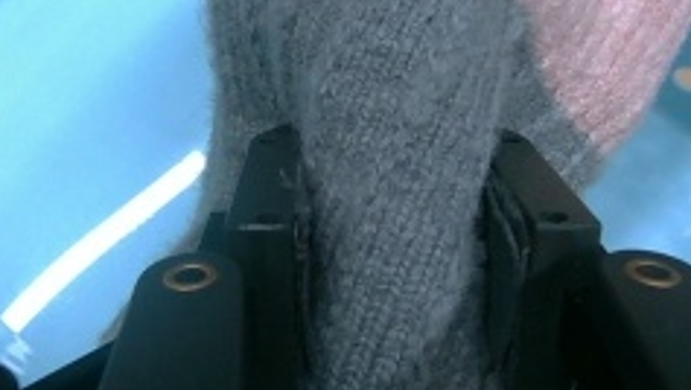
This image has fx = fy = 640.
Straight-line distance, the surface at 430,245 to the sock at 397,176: 0.010 meters.
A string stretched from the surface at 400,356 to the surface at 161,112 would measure 0.145 meters.
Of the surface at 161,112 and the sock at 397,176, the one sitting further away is the surface at 161,112.
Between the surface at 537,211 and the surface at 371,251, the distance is 0.022 meters.
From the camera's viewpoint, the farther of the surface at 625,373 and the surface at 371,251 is the surface at 371,251.
